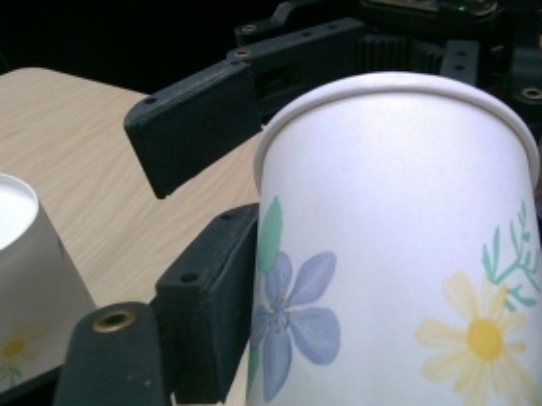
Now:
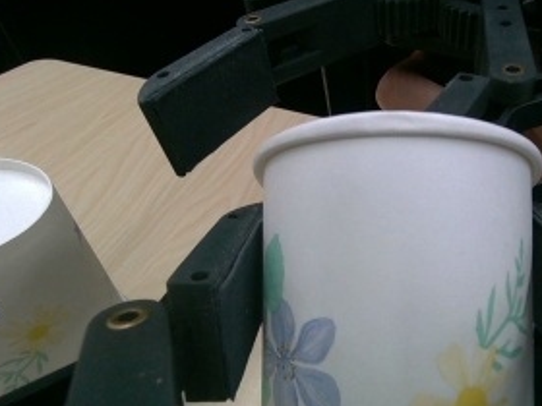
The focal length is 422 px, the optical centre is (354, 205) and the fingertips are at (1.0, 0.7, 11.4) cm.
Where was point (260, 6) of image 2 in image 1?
[250, 41]
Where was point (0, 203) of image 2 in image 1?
out of view
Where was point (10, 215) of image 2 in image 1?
out of view
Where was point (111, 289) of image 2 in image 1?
[90, 303]
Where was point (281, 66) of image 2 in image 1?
[267, 97]
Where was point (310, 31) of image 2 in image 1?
[295, 67]
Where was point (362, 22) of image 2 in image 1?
[344, 59]
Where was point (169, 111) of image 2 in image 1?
[153, 136]
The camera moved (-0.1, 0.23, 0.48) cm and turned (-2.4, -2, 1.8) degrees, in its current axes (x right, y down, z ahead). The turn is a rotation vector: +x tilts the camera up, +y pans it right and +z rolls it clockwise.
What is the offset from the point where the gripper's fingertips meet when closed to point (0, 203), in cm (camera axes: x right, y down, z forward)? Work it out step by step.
Match in image 1: out of view, so can't triangulate
Depth ≈ 13.3 cm
Right of the camera ≈ -11.3 cm
Down from the camera ≈ 0.0 cm
Offset = (right, down, depth) - fingertips = (-11.3, 0.0, 13.3) - (1.0, 0.7, 11.4) = (-12.3, -0.7, 1.9) cm
Is that point where the fingertips would close? no
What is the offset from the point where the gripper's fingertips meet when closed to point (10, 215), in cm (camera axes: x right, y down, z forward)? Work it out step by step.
Match in image 1: out of view, so can't triangulate
Depth ≈ 13.0 cm
Right of the camera = (x - centre x) × depth / focal length = (10 - 354) × 13.0 / 422 = -10.6 cm
Down from the camera = (y - centre y) × depth / focal length = (215 - 205) × 13.0 / 422 = 0.3 cm
Offset = (right, down, depth) - fingertips = (-10.6, 0.3, 13.0) - (1.0, 0.7, 11.4) = (-11.6, -0.4, 1.6) cm
Is that point where the fingertips would close? no
